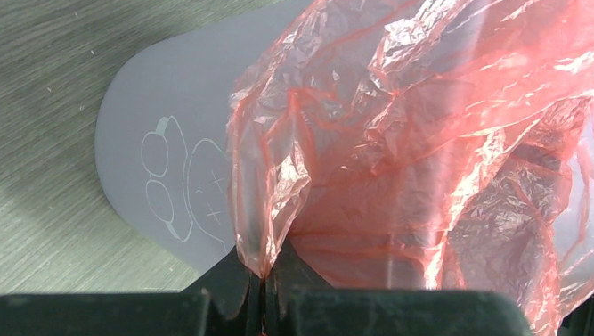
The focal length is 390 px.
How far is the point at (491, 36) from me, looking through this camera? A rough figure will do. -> I'd say 5 inches.
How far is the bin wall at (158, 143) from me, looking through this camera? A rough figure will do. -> I'd say 9 inches.
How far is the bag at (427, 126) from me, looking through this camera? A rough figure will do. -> I'd say 5 inches.
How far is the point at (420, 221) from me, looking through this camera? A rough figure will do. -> I'd say 5 inches.
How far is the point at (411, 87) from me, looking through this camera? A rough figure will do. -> I'd say 5 inches.
